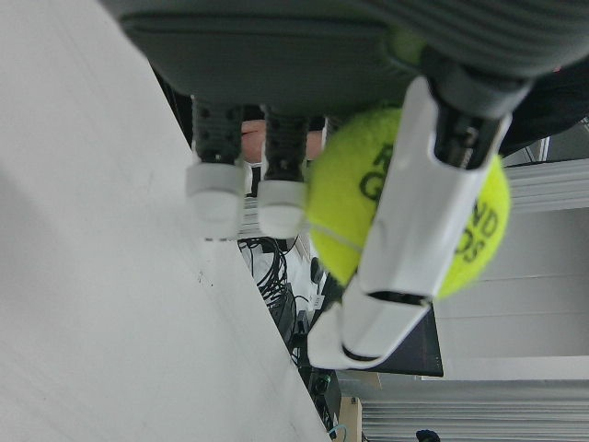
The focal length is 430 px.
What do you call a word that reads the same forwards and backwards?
A word that reads the same in both directions is called a palindrome.
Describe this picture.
A robotic hand with white and black fingers holds a yellow-green ball beside a plain white surface, with cables and a dark screen in the background.
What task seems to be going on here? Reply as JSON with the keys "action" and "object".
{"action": "grasping", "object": "tennis ball"}
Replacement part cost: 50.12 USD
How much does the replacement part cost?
The replacement part costs 50.12 USD.
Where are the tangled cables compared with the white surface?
The tangled cables are beyond the edge of the white surface, in the background.
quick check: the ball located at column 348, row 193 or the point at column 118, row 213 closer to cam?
The ball located at column 348, row 193.
